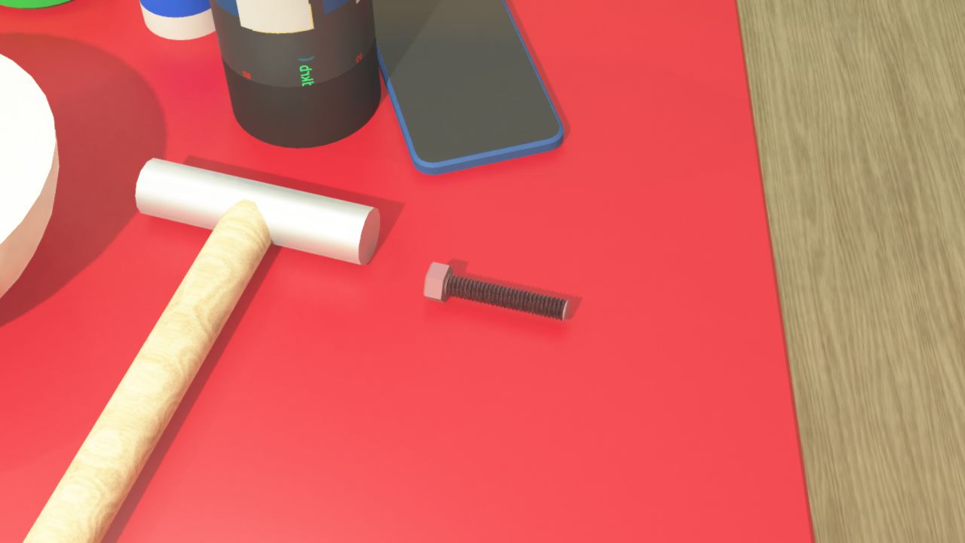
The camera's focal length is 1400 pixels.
[request] Depth estimate for the hammer at (191, 323), please. (in cm) Round it. Say it as you would aloud.
[reply] fifty-nine centimetres
[request] Depth estimate for the spot at (463, 59), please. (in cm) Round it. Say it as you would aloud.
[reply] seventy-two centimetres
[request] Depth estimate for the bolt at (490, 293), please. (in cm) Round it. Say it as you would aloud.
[reply] sixty-one centimetres
[request] Depth estimate for the spot at (126, 336), please. (in cm) Round it. Say it as you would aloud.
[reply] sixty-one centimetres
[request] Depth estimate for the spot at (274, 114), please. (in cm) Round it. Say it as you would aloud.
[reply] sixty-seven centimetres
[request] Depth estimate for the spot at (365, 227), please. (in cm) Round it. Say it as you would aloud.
[reply] sixty-two centimetres
[request] From the camera, how far is the spot at (672, 315)? (in cm) Round it. Say it as you would aloud.
[reply] sixty-one centimetres
[request] depth of the spot at (37, 418)
(in cm) Round it. Say it as you would aloud.
[reply] fifty-eight centimetres
